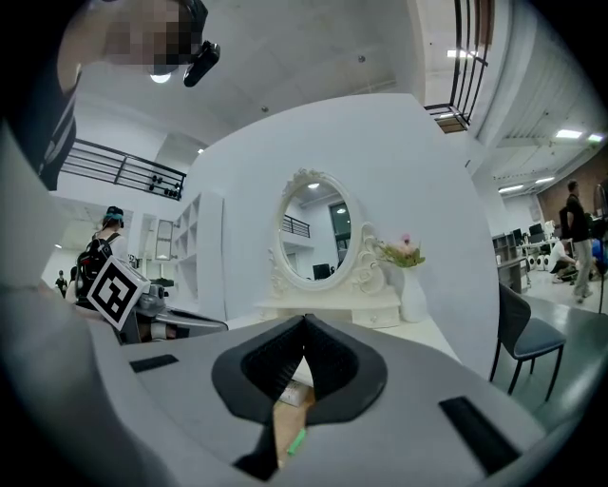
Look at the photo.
**closer one? pixel x=401, y=238 / pixel x=238, y=185**
pixel x=401, y=238

**Using depth, how far is pixel x=401, y=238 from pixel x=380, y=269?**
about 15.4 cm

**depth check: pixel x=212, y=269 beyond pixel x=325, y=281?**
yes

